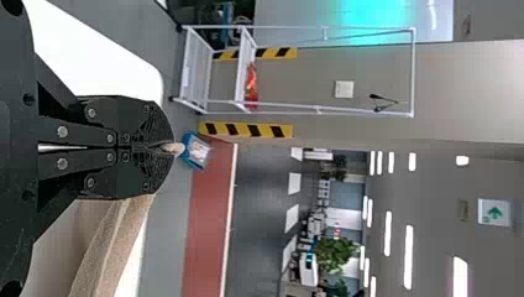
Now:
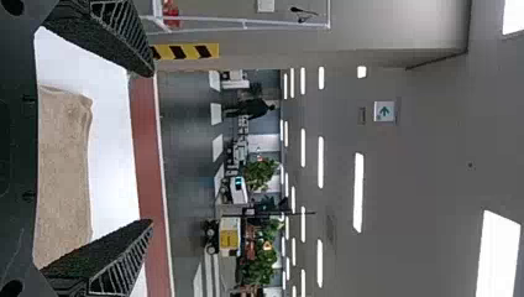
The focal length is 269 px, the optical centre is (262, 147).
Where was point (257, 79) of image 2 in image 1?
[341, 153]
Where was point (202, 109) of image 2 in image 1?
[279, 178]
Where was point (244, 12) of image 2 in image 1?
[321, 97]
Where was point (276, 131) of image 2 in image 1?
[358, 208]
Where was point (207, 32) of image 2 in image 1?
[282, 115]
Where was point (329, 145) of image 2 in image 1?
[419, 238]
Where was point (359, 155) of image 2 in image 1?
[460, 261]
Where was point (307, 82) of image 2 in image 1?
[395, 161]
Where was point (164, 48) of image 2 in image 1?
[243, 126]
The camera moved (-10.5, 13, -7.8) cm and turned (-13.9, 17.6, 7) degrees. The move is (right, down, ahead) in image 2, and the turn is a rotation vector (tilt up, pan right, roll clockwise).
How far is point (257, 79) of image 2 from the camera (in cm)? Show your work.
Match in image 1: (341, 153)
Lens distortion: small
With the camera's turn undone = (341, 153) rotated by (13.9, -17.6, -7) degrees = (253, 83)
Disparity in x = 253 - 257 = -4 px, too small to triangulate
Estimated depth: about 1195.0 cm
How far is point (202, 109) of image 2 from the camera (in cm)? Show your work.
Match in image 1: (279, 178)
Lens distortion: small
With the camera's turn undone = (279, 178) rotated by (13.9, -17.6, -7) degrees = (194, 115)
Disparity in x = 194 - 202 = -8 px, too small to triangulate
Estimated depth: about 548.6 cm
